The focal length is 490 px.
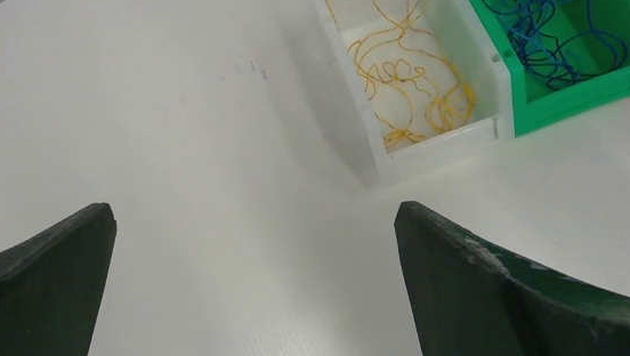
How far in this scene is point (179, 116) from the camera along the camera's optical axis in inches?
19.56

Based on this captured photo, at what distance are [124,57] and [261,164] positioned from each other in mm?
201

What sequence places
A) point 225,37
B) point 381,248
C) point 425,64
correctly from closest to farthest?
1. point 381,248
2. point 425,64
3. point 225,37

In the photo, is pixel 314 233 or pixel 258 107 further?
pixel 258 107

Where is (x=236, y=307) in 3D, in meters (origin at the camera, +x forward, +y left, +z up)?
(0.448, 0.072, -0.117)

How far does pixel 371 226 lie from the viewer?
1.504ft

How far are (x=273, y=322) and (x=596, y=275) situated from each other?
272 mm

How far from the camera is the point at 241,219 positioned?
46.7cm

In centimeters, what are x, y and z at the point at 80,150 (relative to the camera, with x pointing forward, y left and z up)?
(49.5, 24.7, 2.9)

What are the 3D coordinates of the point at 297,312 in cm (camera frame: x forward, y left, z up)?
(44.4, 1.7, -11.8)

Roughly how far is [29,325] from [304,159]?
39.3 cm

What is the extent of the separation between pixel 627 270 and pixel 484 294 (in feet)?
1.349

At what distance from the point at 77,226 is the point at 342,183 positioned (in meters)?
0.364

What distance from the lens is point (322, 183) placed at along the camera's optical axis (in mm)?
470

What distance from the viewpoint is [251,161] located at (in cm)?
48.0

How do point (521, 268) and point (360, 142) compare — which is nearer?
point (521, 268)

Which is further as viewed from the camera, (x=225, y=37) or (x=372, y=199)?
(x=225, y=37)

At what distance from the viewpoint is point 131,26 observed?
52.7 cm

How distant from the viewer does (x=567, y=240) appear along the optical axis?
44.6 cm

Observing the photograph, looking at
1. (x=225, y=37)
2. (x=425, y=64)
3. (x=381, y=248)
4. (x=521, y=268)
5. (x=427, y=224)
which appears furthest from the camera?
(x=225, y=37)

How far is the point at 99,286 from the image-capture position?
0.433 feet

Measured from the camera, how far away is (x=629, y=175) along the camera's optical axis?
17.92 inches

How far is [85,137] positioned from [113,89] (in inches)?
2.36
